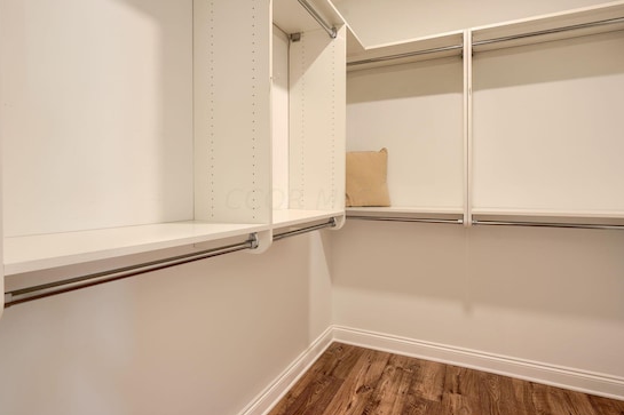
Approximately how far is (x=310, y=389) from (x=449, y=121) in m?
1.87

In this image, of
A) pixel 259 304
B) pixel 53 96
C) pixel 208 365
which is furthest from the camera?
pixel 259 304

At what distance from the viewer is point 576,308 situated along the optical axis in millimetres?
2144

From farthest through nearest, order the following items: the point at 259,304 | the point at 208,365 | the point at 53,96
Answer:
the point at 259,304
the point at 208,365
the point at 53,96

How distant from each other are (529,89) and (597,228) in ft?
2.86

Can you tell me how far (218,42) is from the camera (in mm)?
1278

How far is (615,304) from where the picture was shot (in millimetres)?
2071

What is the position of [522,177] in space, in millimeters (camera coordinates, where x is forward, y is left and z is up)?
(2196, -1282, 184)

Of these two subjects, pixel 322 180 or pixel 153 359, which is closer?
pixel 153 359

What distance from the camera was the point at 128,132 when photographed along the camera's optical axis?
1.09 metres

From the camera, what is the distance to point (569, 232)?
2147 mm

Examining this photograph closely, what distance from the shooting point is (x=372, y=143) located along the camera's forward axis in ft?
8.29

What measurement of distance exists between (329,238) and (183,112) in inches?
63.3

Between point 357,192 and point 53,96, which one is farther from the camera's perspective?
point 357,192

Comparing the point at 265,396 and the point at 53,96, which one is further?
the point at 265,396

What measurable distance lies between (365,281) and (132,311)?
5.93 ft

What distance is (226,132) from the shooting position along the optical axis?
128 centimetres

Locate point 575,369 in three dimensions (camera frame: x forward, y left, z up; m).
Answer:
(2.15, -1.54, -0.95)

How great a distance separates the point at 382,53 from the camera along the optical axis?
7.46ft

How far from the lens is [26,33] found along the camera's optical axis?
823 mm

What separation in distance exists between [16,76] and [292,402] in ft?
6.15

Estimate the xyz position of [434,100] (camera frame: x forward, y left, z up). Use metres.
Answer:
(2.35, -0.81, 0.72)

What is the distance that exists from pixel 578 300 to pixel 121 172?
2487 mm
